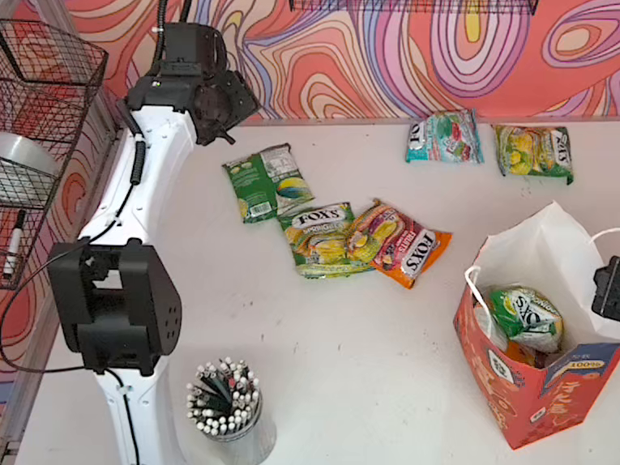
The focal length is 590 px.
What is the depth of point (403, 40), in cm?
114.4
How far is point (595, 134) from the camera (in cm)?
123.6
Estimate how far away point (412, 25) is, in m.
1.115
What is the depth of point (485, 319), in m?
0.838
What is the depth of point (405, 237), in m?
1.008
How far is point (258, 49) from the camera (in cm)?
114.4
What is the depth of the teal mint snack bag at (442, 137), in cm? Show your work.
Actual size: about 15.6 cm
Edge pixels: (404, 137), (480, 137)
Size in pixels = 480 - 404 = 76 px
Depth = focal length * actual size / size in pixels = 590 * 15.6 / 76 = 121.1 cm
